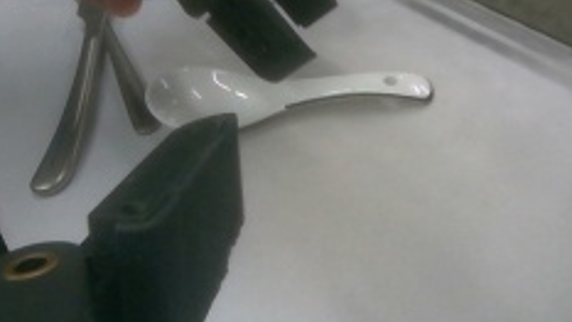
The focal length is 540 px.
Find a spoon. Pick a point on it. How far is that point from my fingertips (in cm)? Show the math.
Where the fingertips would meet: pixel (409, 142), depth ≈ 11.2 cm
Spoon: pixel (192, 92), depth ≈ 26.6 cm
Ahead = object depth − fingertip depth = 26.6 − 11.2 = 15.4 cm
Right of the fingertips ≈ -9.6 cm
Down from the fingertips ≈ -1.6 cm
Straight-line distance = √(ahead² + right² + down²) = √(15.4² + (-9.6)² + (-1.6)²) = 18.2 cm
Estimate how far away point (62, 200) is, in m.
0.245
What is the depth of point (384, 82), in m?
0.253
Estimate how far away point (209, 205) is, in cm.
8.3
